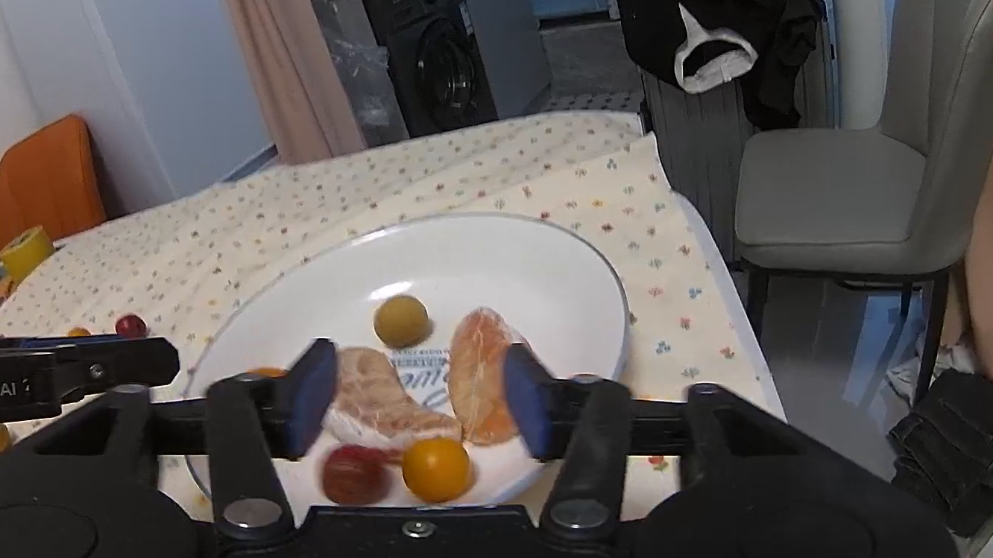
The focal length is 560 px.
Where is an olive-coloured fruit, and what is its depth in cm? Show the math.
Pixel: (399, 321)
Edge pixels: (374, 326), (427, 316)
Apparent size = sqrt((427 - 374)^2 + (326 - 316)^2) = 54 px
Physical size: about 2.8 cm
Distance = focal length * physical size / apparent size = 560 * 2.8 / 54 = 29.0 cm
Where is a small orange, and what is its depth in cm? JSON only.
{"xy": [437, 469], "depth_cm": 18.5}
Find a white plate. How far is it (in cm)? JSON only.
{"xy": [552, 287], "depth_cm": 26.2}
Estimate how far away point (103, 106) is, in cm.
110.1
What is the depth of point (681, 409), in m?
0.09
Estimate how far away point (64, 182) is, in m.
1.13
